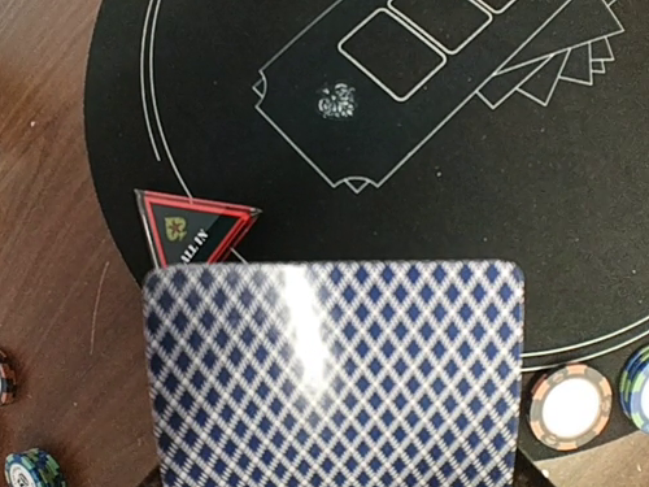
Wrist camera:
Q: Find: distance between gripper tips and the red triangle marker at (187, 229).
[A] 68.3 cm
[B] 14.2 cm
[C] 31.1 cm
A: B
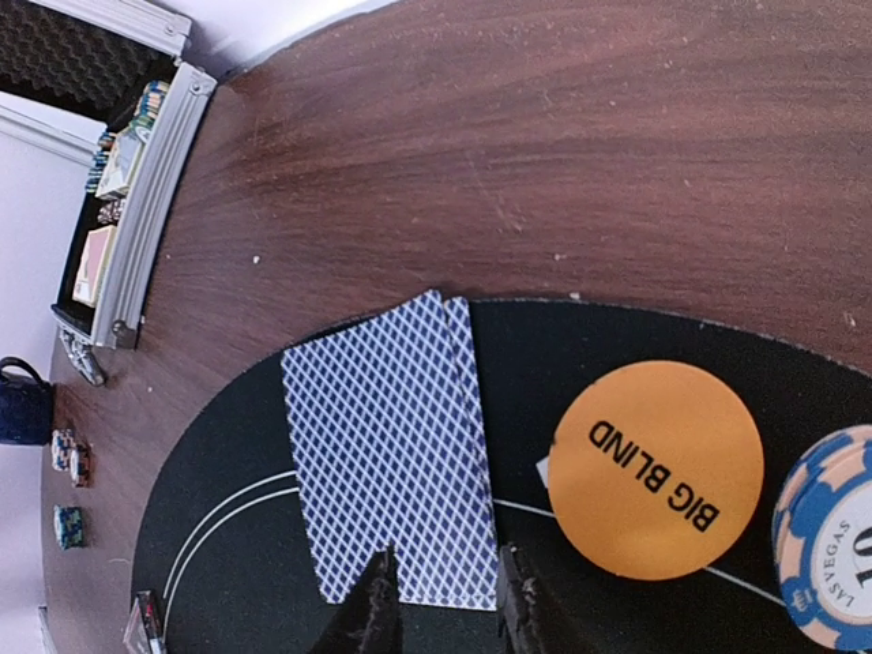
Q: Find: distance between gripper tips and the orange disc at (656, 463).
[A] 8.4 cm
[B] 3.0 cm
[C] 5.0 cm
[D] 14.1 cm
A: C
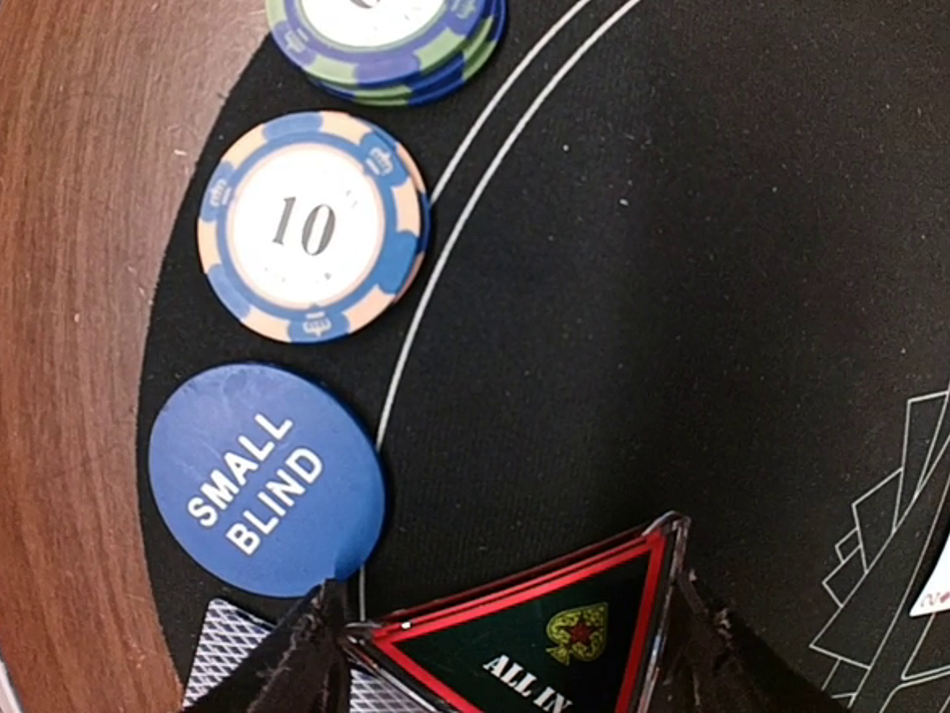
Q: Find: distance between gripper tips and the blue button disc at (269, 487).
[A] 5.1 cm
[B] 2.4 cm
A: A
